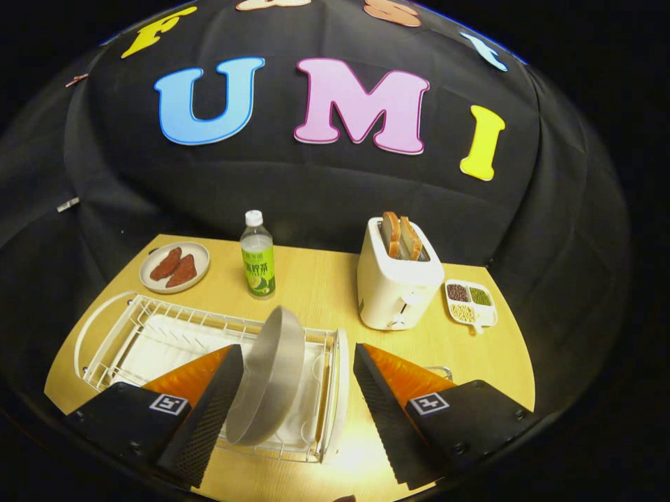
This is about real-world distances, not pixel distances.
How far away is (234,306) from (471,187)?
0.750 m

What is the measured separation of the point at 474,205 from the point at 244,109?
0.735 m

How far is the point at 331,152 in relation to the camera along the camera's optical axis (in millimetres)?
518

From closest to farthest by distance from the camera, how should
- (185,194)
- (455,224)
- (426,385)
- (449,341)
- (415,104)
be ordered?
(426,385)
(449,341)
(415,104)
(185,194)
(455,224)

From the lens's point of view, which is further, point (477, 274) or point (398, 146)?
point (477, 274)

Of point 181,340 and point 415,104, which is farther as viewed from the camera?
point 415,104

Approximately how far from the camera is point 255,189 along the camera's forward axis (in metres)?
0.556

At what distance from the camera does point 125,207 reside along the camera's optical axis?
52.1 centimetres

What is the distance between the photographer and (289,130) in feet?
1.544

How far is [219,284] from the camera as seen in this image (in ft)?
1.472

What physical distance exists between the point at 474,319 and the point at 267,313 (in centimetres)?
44.3

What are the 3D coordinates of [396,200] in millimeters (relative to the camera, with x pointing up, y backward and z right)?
(162, -613, 174)

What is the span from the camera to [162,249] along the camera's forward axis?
0.483 meters

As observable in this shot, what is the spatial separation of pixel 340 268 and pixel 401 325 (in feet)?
0.747

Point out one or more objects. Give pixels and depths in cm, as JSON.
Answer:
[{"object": "dish rack", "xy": [130, 335], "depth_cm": 27.2}, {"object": "table", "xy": [324, 286], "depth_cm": 48.7}]

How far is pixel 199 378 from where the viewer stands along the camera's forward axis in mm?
82

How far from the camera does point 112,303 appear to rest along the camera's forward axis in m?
0.320

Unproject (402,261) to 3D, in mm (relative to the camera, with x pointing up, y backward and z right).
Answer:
(-17, -353, 108)
